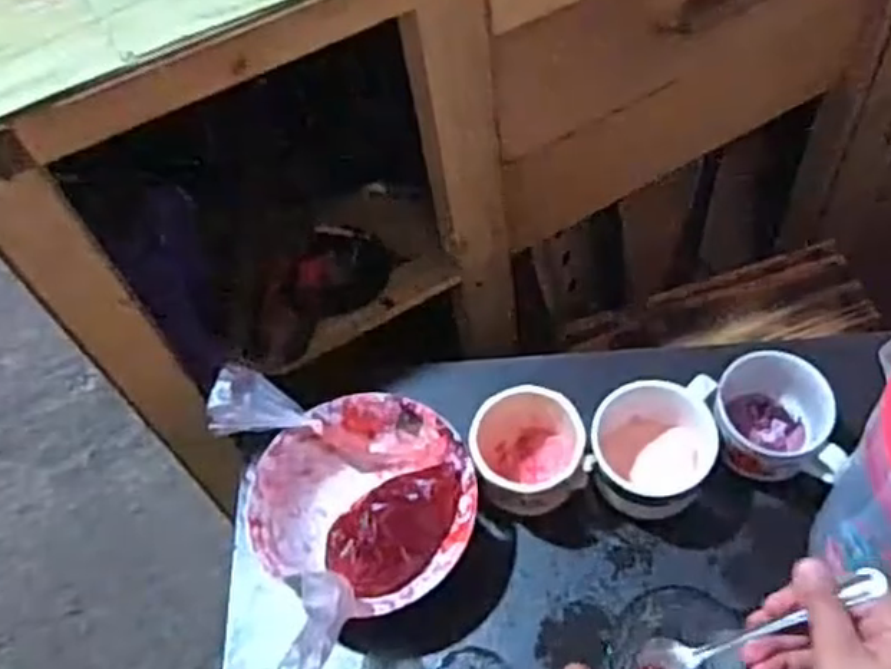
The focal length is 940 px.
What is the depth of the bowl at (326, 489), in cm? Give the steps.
Endpoints: (246, 505), (477, 505)
Physical size ≈ 16.5 cm
Size in the image = 477 − 246 = 231 px
Depth = focal length × physical size / size in the image = 940 × 16.5 / 231 = 67.1 cm
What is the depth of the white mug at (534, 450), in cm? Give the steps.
Endpoints: (527, 384), (527, 515)
Physical size ≈ 9.4 cm
Size in the image = 515 − 384 = 131 px
Depth = focal length × physical size / size in the image = 940 × 9.4 / 131 = 67.5 cm
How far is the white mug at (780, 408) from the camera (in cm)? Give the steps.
Endpoints: (713, 412), (836, 412)
Physical size ≈ 9.1 cm
Size in the image = 836 − 713 = 123 px
Depth = focal length × physical size / size in the image = 940 × 9.1 / 123 = 69.5 cm
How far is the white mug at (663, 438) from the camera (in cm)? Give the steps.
Endpoints: (653, 379), (653, 520)
Physical size ≈ 10.2 cm
Size in the image = 520 − 379 = 141 px
Depth = focal length × physical size / size in the image = 940 × 10.2 / 141 = 68.0 cm
